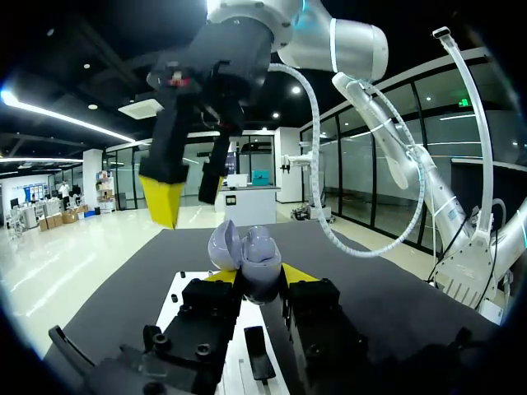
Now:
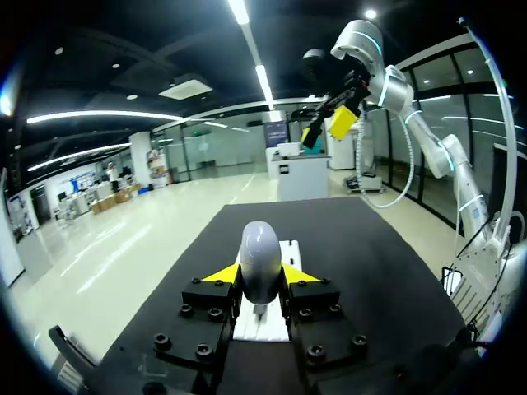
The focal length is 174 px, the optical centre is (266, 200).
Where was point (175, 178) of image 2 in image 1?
[122, 205]
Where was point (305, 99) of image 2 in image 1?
[257, 132]
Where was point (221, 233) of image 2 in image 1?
[156, 258]
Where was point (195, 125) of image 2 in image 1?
[147, 150]
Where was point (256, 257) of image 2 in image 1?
moved
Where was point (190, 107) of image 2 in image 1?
[144, 130]
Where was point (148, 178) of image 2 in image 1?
[96, 201]
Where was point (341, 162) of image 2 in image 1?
[288, 195]
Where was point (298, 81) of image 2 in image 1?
[252, 113]
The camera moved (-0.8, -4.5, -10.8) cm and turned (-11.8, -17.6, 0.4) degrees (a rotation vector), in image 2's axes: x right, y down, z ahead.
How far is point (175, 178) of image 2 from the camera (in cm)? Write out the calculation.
Match in image 1: (122, 205)
Lens distortion: too large to triangulate
Depth ≈ 554.6 cm
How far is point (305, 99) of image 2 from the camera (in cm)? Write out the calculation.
Match in image 1: (257, 132)
Lens distortion: too large to triangulate
Depth ≈ 448.4 cm
